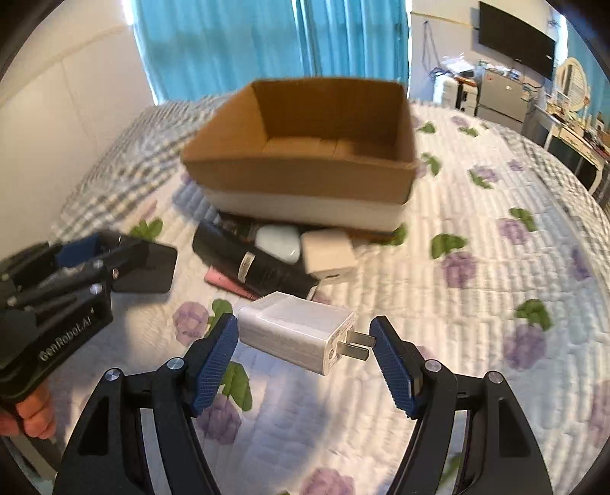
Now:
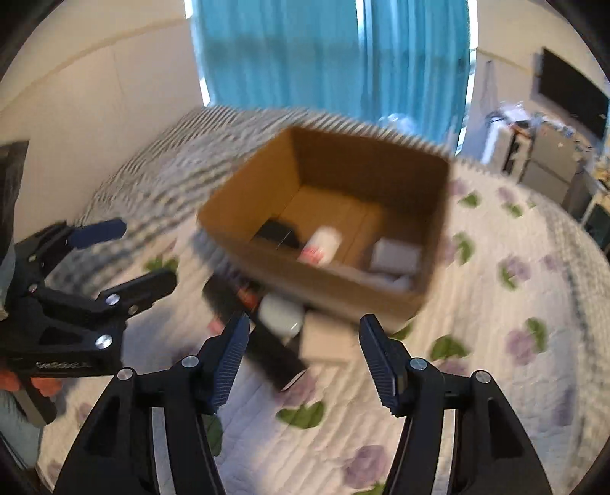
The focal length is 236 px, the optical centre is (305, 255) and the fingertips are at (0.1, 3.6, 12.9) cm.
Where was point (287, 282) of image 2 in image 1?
[279, 198]
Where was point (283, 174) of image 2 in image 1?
[253, 123]
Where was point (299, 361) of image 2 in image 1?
[309, 276]
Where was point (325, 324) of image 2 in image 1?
[323, 240]
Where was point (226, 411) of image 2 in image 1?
[246, 350]
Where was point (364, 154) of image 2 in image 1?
[324, 93]
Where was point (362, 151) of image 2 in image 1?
[322, 91]
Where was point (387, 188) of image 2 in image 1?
[350, 121]
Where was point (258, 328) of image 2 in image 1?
[259, 256]
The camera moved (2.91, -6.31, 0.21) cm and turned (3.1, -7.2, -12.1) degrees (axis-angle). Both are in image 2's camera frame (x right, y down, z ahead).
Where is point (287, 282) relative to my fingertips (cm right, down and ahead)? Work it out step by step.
Match in image 1: (279, 198)
Lens distortion: small
Without the rotation = (279, 198) rotated by (-3.1, 7.2, 12.1) degrees = (320, 210)
Disparity in y = 210 - 282 = -72 px
Pixels from centre = 210 - 255 = -45 px
Depth = (focal length * move down - pixels from centre * move ahead) / disparity = (236 * (-6.31) - (-45) * 0.21) / (-72) = (-1489.16 - (-9.45)) / (-72) = -1479.71 / (-72) = 20.6 cm
Right of the camera = (x - centre x) * depth / focal length = (287 - 305) * 20.6 / 236 = -1.6 cm
Down from the camera = (y - centre y) * depth / focal length = (282 - 255) * 20.6 / 236 = 2.4 cm
Offset = (right, down, depth) - fingertips = (-1.6, 2.4, 20.6) - (0.1, 3.6, 12.9) = (-1.7, -1.2, 7.7) cm
Between the fingers? no
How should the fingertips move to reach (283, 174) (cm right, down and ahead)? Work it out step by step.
Match in image 1: (253, 123)
Lens distortion: too large to triangulate
Estimated depth ≈ 30.8 cm
Right of the camera ≈ -3.0 cm
Down from the camera ≈ -11.1 cm
Offset = (right, down, depth) - fingertips = (-3.0, -11.1, 30.8) - (0.1, 3.6, 12.9) = (-3.1, -14.7, 17.9) cm
Between the fingers? no
